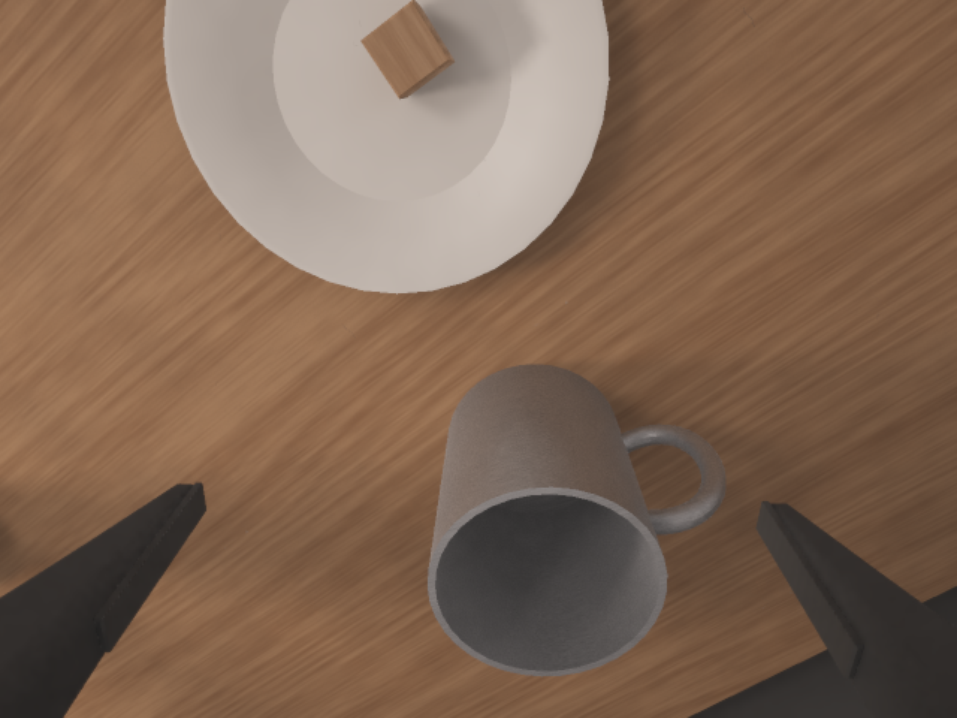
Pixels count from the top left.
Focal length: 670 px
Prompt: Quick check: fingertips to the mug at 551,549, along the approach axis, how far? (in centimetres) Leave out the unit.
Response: 18.3

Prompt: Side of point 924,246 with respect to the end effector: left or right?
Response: right

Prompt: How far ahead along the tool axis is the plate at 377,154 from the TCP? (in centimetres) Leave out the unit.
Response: 21.4

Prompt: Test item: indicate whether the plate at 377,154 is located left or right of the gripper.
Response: left

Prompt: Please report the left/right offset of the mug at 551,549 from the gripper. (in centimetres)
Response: right by 3.3

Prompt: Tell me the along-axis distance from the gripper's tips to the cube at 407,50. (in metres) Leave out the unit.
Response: 0.188

